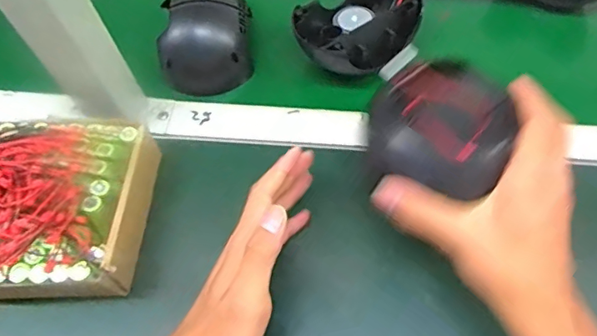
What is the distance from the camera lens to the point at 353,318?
411mm

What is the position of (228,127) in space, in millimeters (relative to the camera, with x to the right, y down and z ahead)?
(-67, -42, 507)

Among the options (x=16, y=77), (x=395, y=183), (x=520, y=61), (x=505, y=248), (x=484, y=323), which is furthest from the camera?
(x=16, y=77)

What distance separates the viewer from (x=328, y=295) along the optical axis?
422 millimetres

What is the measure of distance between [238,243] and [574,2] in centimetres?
45.0

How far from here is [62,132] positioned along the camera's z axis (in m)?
0.441

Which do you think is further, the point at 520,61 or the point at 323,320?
the point at 520,61

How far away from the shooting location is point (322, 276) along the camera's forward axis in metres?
0.428

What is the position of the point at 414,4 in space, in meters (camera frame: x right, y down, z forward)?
(0.116, -0.162, 0.472)

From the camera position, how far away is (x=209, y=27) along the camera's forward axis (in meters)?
0.512

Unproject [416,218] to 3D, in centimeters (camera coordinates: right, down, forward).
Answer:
(8.2, 3.4, 34.2)

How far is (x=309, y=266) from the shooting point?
43.2 centimetres

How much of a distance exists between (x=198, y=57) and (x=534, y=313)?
387 mm

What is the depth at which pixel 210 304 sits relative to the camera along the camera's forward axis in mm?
351

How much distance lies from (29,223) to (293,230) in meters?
0.192

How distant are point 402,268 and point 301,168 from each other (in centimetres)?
11.9

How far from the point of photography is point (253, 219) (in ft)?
1.184

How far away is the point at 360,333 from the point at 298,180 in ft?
0.432

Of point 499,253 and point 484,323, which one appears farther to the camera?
point 484,323

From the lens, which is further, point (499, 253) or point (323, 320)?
point (323, 320)

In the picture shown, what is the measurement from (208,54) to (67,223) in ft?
0.700

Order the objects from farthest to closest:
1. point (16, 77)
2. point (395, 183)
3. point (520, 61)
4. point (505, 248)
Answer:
1. point (16, 77)
2. point (520, 61)
3. point (395, 183)
4. point (505, 248)

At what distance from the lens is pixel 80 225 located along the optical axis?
0.392 metres
